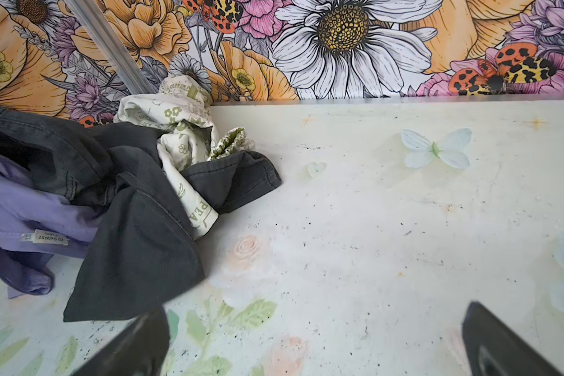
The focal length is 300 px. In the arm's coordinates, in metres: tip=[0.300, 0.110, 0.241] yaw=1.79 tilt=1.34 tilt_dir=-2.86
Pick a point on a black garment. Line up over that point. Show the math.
Black garment: pixel (98, 164)
Going straight down, the gripper lands: below the picture
Error right in the picture ≈ -0.307 m
Error up in the picture ≈ 0.241 m
Picture right, in the arm's axes = (cos(yaw), sin(yaw)) = (cos(1.79), sin(1.79)) = (-0.217, 0.976)
Picture up, in the arm's axes = (-sin(yaw), cos(yaw)) = (-0.976, -0.217)
Move = error right × picture right + error up × picture up = -0.307 × (-0.217, 0.976) + 0.241 × (-0.976, -0.217) = (-0.169, -0.352) m
Goal = tip + move = (0.300, 0.110) + (-0.169, -0.352) = (0.131, -0.242) m
Distance to move = √((-0.169)² + (-0.352)²) = 0.390 m
Lined up to begin with (within 0.02 m)? 0.390 ≥ 0.02, so no
